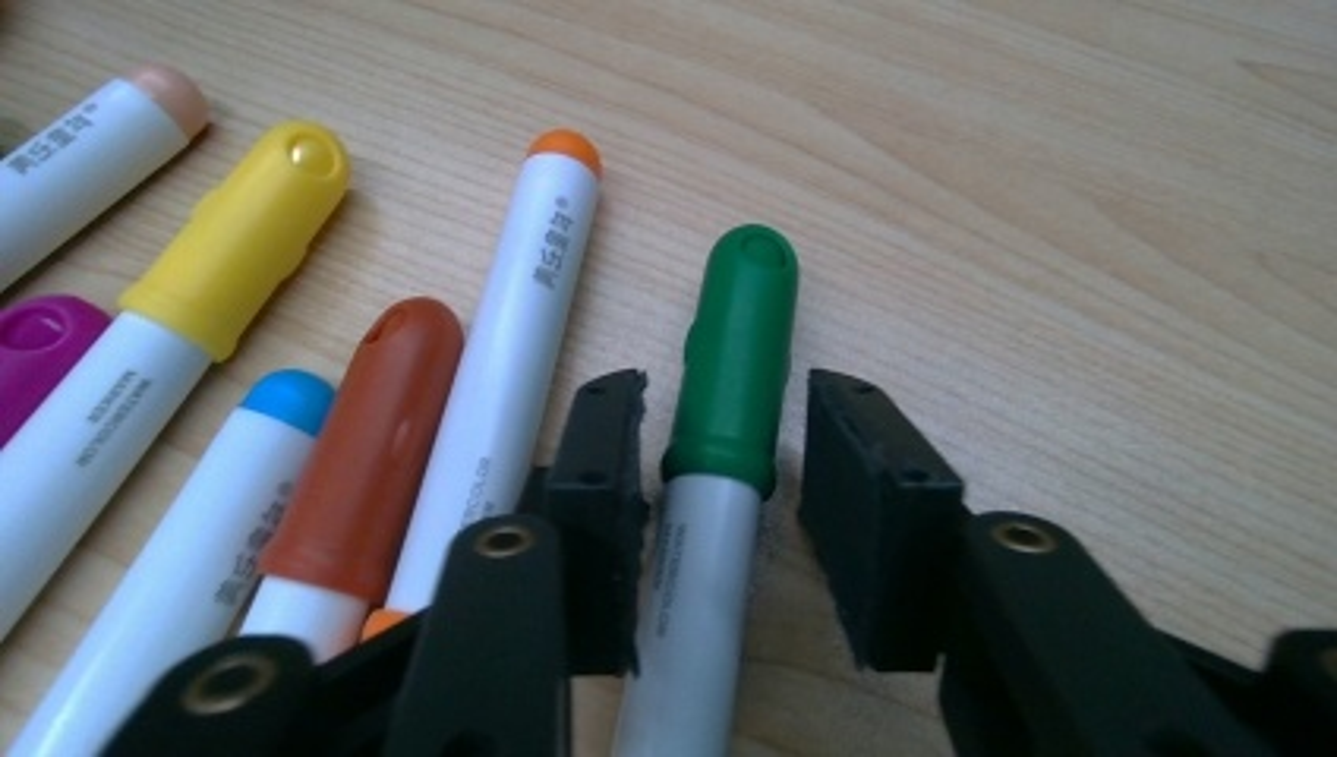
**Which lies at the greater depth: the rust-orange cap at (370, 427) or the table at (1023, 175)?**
The table

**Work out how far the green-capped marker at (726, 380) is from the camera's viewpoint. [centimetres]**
10.0 cm

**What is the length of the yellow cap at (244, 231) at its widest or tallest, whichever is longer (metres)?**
0.044 m

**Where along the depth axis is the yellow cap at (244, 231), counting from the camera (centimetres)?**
11.6 cm

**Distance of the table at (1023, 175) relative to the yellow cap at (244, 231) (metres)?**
0.149 m

